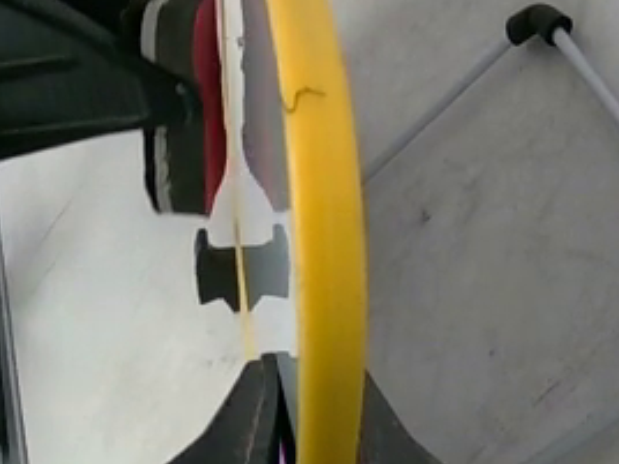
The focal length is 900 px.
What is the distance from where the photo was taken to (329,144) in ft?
0.252

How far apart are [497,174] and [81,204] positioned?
13.38 inches

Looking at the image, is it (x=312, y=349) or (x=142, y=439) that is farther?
(x=142, y=439)

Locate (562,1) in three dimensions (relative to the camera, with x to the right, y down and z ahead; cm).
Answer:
(9.0, -8.2, 32.3)

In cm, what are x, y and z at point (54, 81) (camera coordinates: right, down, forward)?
(-7.5, -4.4, 26.7)

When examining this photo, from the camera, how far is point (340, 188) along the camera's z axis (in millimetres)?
77

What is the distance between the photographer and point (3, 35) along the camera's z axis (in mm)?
259

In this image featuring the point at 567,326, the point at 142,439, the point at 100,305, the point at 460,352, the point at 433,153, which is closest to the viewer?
the point at 567,326

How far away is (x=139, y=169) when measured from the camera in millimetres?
532

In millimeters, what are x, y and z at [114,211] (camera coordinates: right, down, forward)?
(-114, -12, 530)

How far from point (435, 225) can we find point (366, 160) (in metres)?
0.059

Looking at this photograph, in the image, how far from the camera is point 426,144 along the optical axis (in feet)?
1.120

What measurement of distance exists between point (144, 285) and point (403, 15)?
18.5 cm

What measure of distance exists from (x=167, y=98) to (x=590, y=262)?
0.431 ft

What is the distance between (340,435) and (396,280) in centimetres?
23.1

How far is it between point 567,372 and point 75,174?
437mm

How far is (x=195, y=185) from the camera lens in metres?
0.284

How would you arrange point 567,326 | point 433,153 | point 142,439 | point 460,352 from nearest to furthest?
point 567,326 < point 460,352 < point 433,153 < point 142,439

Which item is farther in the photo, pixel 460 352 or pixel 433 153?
pixel 433 153

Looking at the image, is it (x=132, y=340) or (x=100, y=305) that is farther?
(x=100, y=305)

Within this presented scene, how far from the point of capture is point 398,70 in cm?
37.9

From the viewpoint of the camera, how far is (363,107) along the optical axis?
385 mm

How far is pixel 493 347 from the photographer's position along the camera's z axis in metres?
0.270
